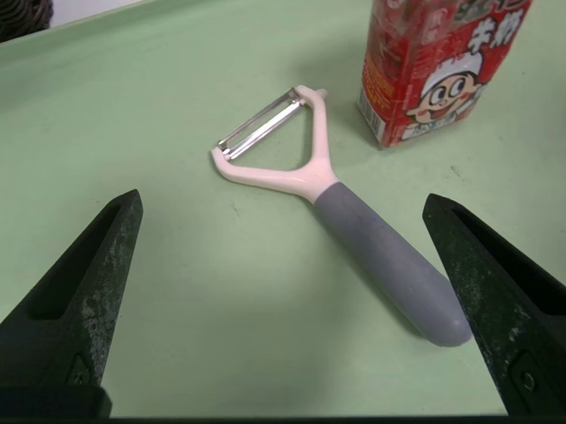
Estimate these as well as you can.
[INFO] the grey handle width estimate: 23 millimetres.
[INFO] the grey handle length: 85 millimetres.
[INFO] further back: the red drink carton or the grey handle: The grey handle.
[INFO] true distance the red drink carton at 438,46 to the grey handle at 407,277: 90 millimetres.
